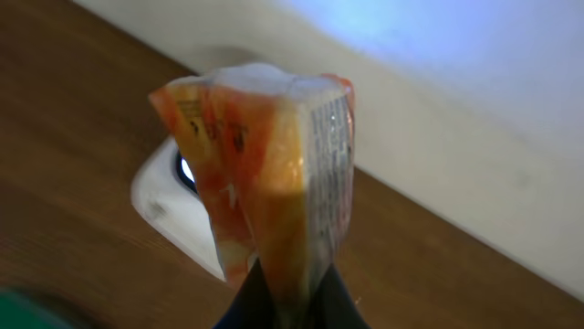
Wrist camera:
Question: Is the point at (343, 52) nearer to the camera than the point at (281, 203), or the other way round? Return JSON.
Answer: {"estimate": "point at (281, 203)"}

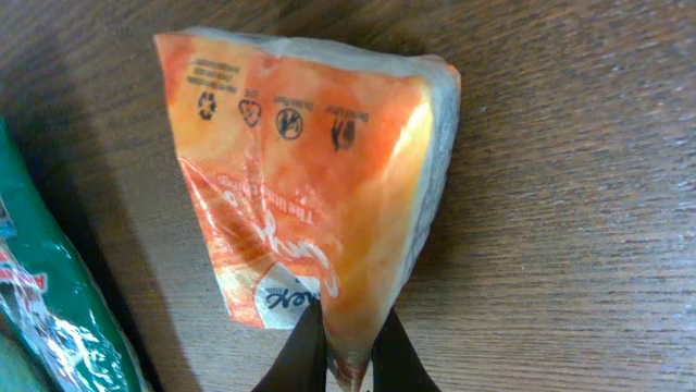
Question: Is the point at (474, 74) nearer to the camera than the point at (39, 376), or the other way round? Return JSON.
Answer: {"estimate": "point at (474, 74)"}

